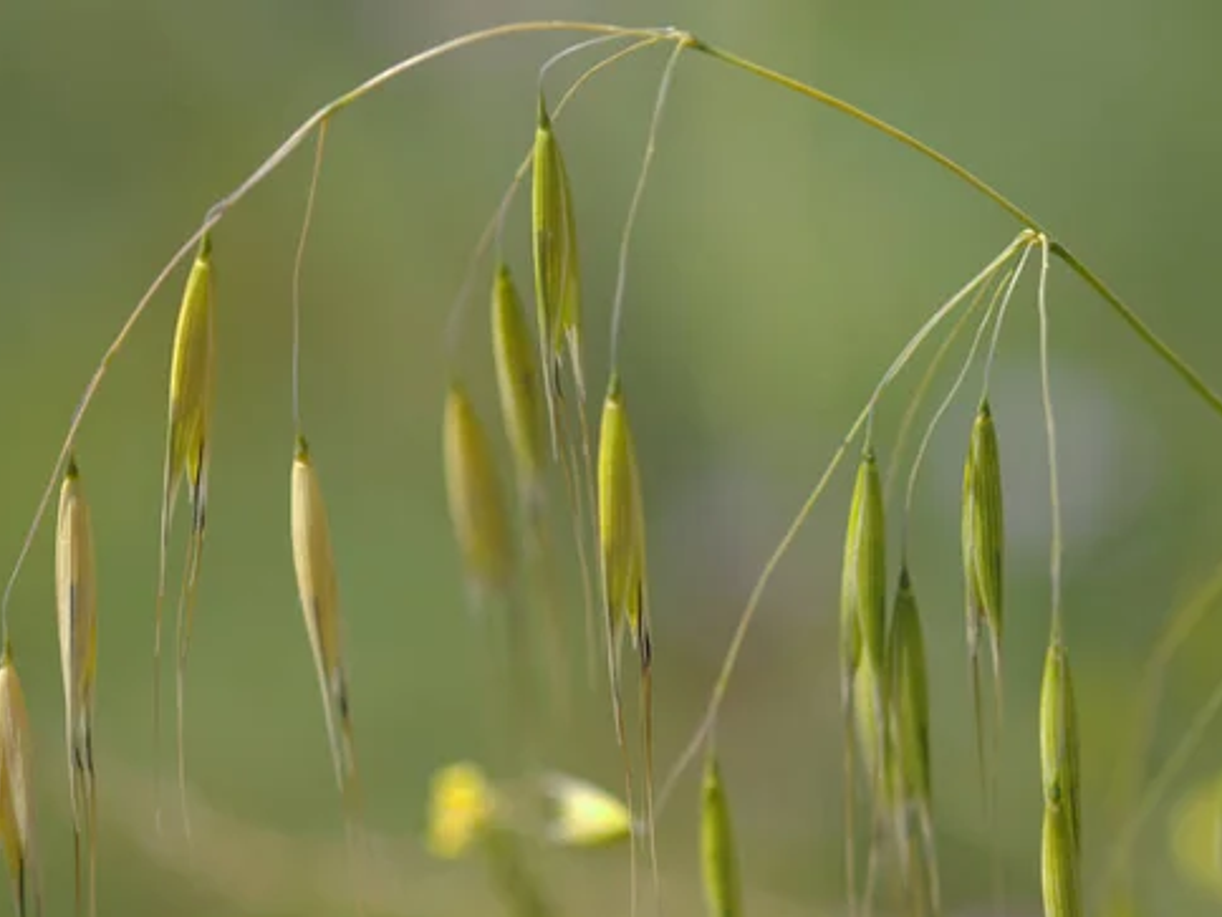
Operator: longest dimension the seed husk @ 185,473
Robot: Roughly 4.6cm at its longest.
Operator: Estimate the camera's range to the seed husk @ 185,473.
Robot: It's roughly 22.3cm from the lens.
